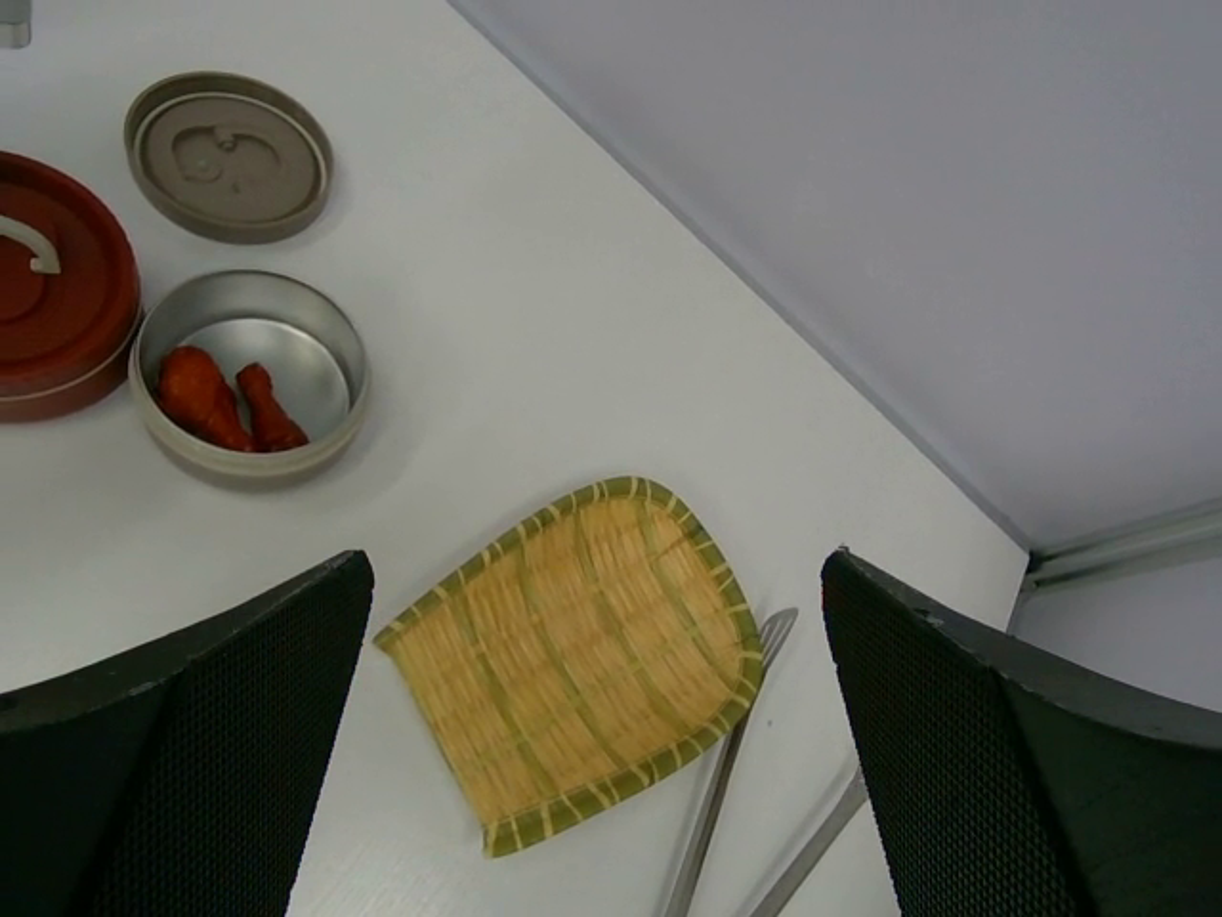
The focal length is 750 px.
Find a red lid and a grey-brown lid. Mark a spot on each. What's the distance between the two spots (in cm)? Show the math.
Red lid: at (69, 319), depth ~ 34.7 cm
Grey-brown lid: at (226, 153), depth ~ 46.6 cm
Gap across the image ~ 12.8 cm
Depth gap = 46.6 - 34.7 = 11.9 cm
Total distance = sqrt(gap across the image**2 + depth gap**2) = sqrt(12.8**2 + 11.9**2) = 17.5 cm
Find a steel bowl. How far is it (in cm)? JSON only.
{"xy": [249, 316], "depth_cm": 42.4}
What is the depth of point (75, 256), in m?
0.356
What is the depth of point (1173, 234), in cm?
45.2
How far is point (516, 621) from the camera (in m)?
0.428
